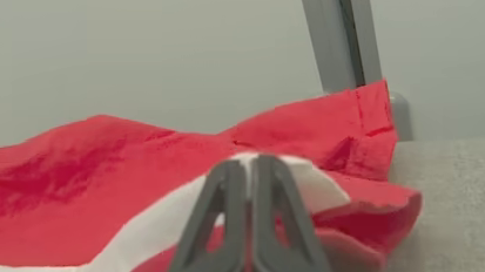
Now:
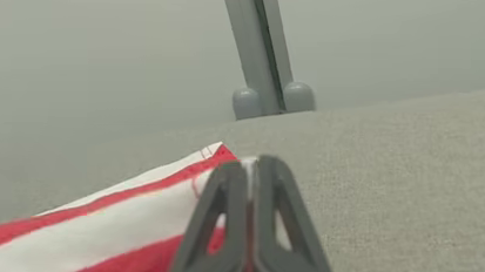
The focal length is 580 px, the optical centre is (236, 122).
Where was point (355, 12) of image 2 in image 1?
out of view
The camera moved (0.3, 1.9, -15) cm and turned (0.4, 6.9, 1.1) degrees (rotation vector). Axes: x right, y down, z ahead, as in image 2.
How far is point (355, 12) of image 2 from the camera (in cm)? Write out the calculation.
Same point in image 1: out of view, so can't triangulate
Depth ≈ 72.3 cm
